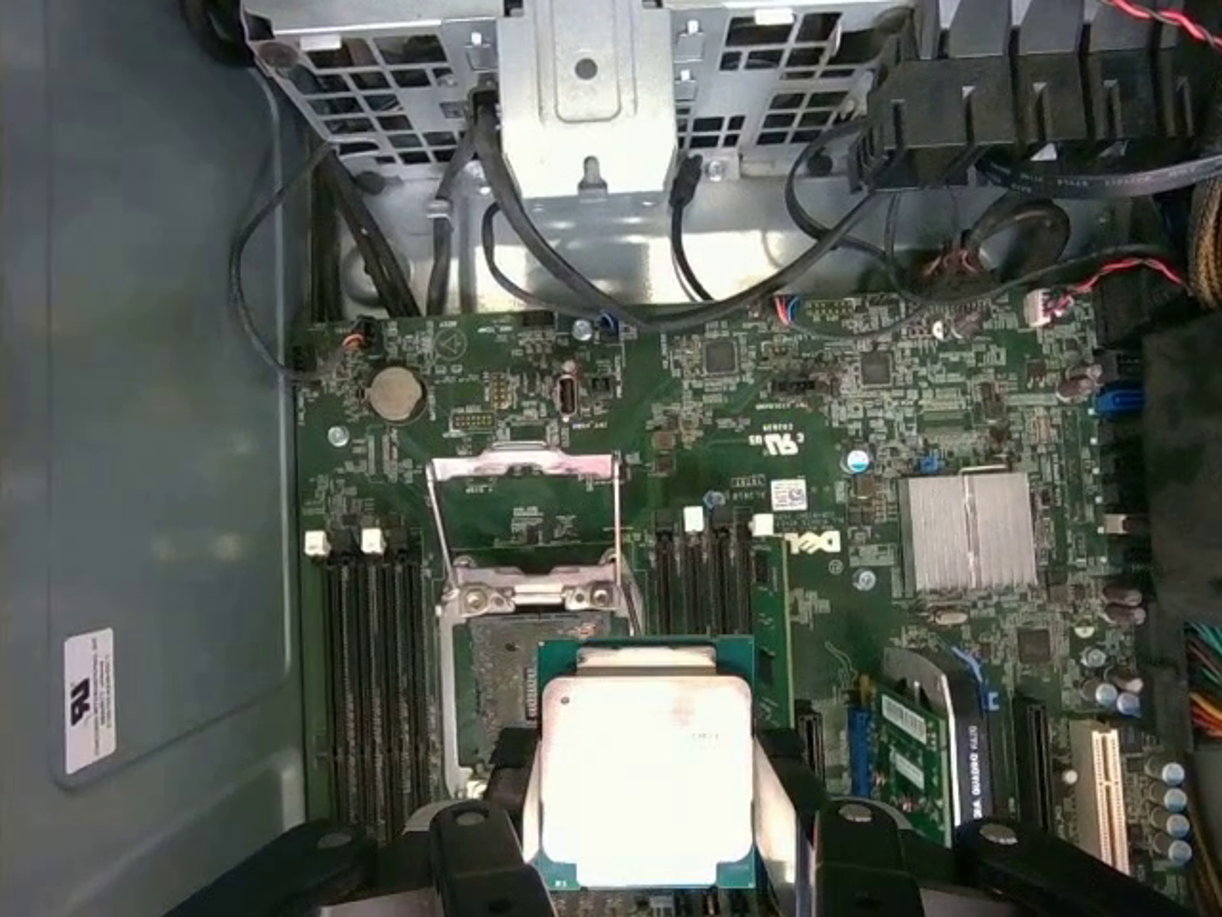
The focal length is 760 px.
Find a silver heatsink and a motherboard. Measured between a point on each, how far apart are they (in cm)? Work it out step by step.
Silver heatsink: at (969, 539), depth ≈ 27.1 cm
Motherboard: at (860, 501), depth ≈ 28.2 cm
Difference across the image ≈ 3.8 cm
Depth difference = 28.2 - 27.1 = 1.1 cm
Distance = sqrt(difference across the image^2 + depth difference^2) = sqrt(3.8^2 + 1.1^2) = 4.0 cm
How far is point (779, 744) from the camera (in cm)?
14.8
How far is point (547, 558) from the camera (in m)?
0.283
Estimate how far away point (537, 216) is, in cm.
30.4
